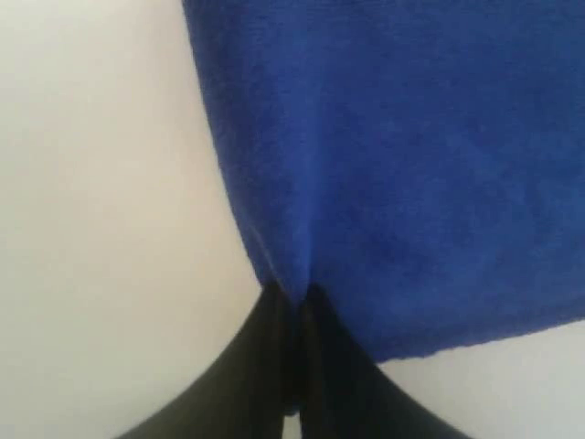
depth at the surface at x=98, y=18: 11.3 centimetres
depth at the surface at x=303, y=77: 12.0 centimetres
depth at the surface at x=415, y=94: 12.5 centimetres
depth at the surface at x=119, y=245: 11.7 centimetres
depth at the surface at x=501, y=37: 12.5 centimetres
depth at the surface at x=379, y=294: 13.0 centimetres
